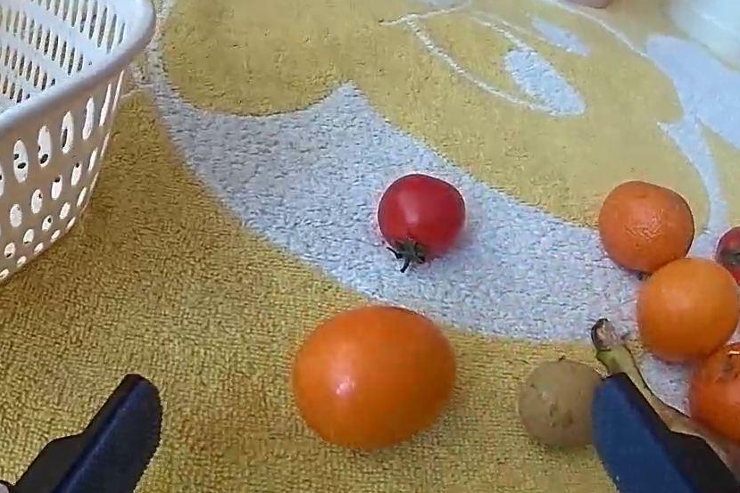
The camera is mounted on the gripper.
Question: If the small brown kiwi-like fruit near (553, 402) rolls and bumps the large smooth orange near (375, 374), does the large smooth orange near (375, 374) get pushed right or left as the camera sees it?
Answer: left

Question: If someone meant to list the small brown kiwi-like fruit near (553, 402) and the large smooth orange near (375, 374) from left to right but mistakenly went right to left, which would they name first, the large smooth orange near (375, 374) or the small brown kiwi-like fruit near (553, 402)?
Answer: the small brown kiwi-like fruit

